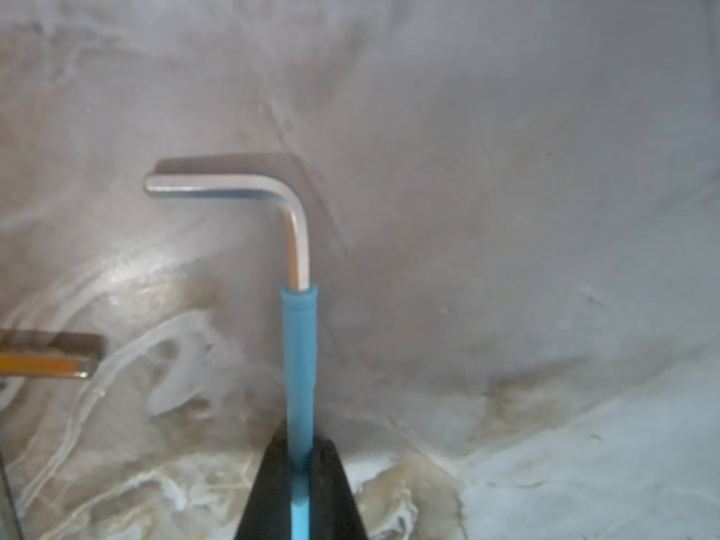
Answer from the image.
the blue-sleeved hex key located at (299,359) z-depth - 8 cm
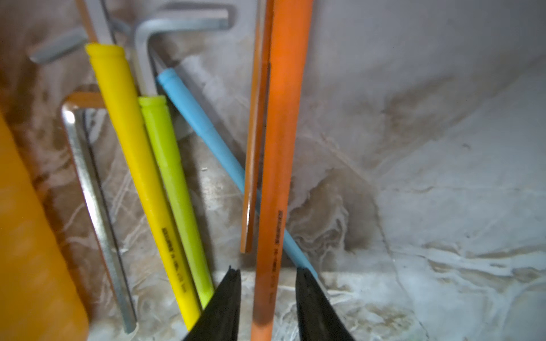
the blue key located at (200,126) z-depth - 7 cm
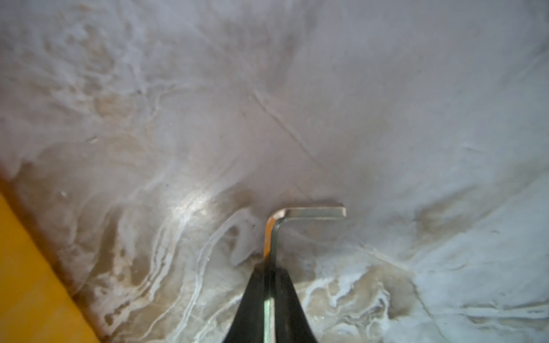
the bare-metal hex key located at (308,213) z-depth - 8 cm
